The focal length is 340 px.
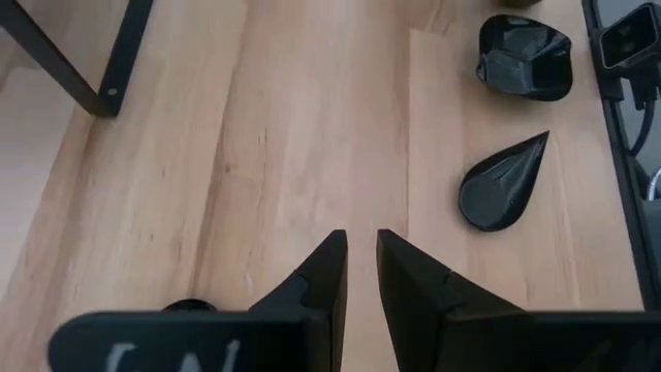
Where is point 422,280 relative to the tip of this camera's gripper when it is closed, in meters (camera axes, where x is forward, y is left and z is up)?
(-0.040, -0.009, 0.000)

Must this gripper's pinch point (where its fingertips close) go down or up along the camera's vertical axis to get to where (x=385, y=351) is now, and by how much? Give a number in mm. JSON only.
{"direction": "down", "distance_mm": 84}

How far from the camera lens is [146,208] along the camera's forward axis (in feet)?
0.676

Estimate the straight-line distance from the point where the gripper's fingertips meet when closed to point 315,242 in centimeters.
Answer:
11.5

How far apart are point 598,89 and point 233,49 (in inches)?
13.34

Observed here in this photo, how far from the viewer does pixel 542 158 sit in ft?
0.924

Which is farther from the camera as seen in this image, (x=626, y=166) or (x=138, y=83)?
(x=626, y=166)

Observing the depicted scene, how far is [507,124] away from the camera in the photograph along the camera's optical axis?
0.284 meters

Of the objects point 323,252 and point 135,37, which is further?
point 135,37

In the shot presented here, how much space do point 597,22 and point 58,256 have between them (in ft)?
1.675

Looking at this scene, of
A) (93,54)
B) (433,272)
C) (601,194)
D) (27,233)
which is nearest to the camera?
(433,272)

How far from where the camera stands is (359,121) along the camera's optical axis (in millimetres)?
255

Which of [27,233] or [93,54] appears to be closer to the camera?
[27,233]

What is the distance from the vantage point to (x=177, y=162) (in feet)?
0.716

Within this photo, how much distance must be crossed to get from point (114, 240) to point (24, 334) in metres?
0.061

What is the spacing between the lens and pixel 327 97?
0.256m

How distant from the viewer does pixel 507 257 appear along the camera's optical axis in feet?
0.811

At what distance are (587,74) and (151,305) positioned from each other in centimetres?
41.6

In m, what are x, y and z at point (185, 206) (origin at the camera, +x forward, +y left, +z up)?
(0.211, 0.094, -0.011)

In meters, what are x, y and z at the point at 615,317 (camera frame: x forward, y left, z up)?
(0.034, -0.029, -0.013)

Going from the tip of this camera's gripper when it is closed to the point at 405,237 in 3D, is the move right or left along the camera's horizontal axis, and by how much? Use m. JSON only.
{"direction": "right", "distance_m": 0.041}

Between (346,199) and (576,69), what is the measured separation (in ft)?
0.896

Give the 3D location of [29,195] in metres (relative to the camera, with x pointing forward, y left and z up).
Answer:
(0.195, 0.179, -0.004)

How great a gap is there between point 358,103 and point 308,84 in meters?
0.042

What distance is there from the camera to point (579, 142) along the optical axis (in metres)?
0.296

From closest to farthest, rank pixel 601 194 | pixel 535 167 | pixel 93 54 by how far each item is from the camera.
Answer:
pixel 93 54, pixel 535 167, pixel 601 194

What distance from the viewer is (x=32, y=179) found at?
19.8 centimetres
